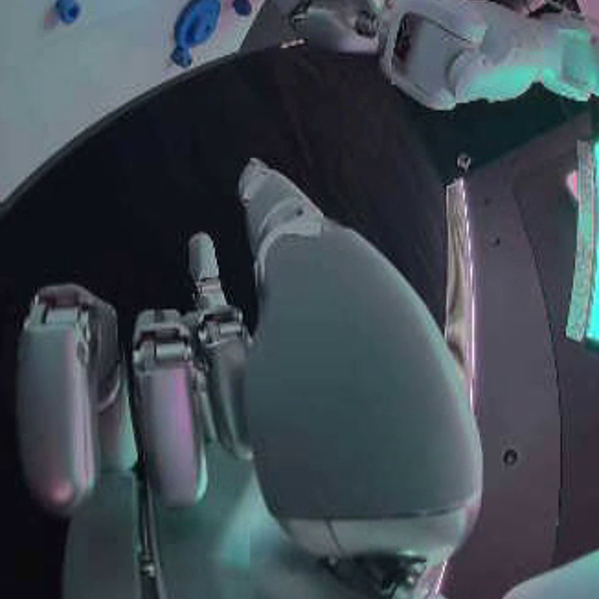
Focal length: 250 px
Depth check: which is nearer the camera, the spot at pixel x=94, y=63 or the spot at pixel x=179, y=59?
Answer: spot at pixel x=94, y=63
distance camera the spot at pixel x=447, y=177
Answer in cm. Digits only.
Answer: 230.5
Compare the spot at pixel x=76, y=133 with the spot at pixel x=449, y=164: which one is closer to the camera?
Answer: spot at pixel x=76, y=133
